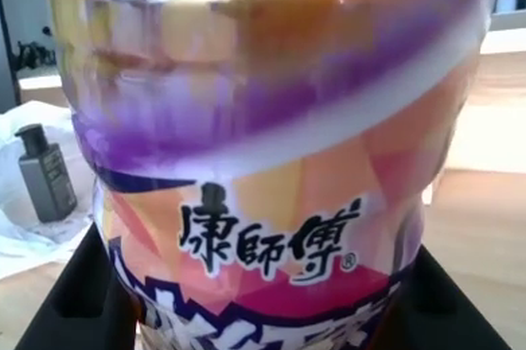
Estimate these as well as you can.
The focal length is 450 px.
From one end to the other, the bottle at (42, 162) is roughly 14 centimeters.
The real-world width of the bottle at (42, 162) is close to 6 centimeters.
